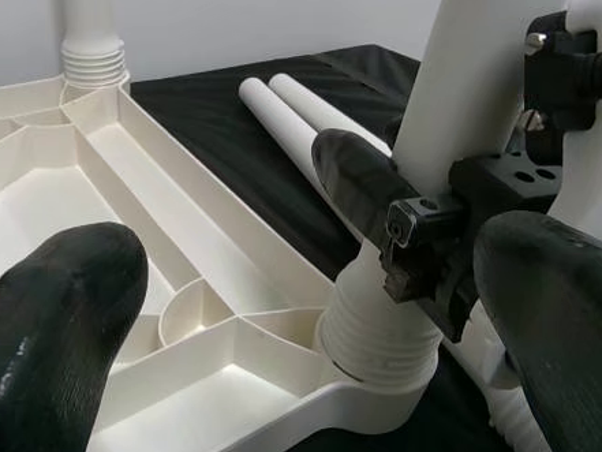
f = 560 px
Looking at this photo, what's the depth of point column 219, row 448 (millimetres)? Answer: The range from the camera to point column 219, row 448 is 215 millimetres.
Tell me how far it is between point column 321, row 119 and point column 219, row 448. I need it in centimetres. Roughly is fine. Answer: The estimated distance from point column 219, row 448 to point column 321, row 119 is 31 centimetres.
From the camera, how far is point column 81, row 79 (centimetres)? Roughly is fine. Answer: The camera is separated from point column 81, row 79 by 43 centimetres.
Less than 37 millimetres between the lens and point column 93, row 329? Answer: No.
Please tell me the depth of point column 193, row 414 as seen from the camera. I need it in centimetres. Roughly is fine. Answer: From where the picture was taken, point column 193, row 414 is about 24 centimetres away.
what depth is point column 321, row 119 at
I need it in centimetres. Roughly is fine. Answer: The camera sees point column 321, row 119 at a depth of 47 centimetres.
